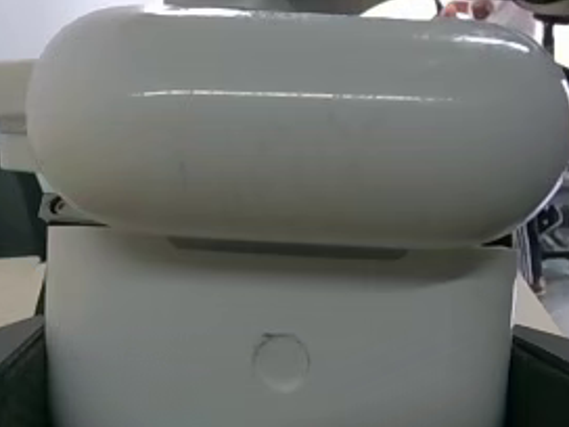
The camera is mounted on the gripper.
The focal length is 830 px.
The distance from the camera to the case at (275, 315) comes out to 8 cm.
Judging by eye, the surface at (153, 197) is 8 cm from the camera.
In camera coordinates, the surface at (218, 61) has a depth of 8 cm.
Taking depth into account, the case at (275, 315) and the surface at (153, 197) are 2 cm apart.
The distance between the lens and the surface at (310, 24) is 8 cm.
The camera is separated from the surface at (216, 135) by 7 cm.
The distance from the camera to the surface at (97, 340) comes out to 8 cm.
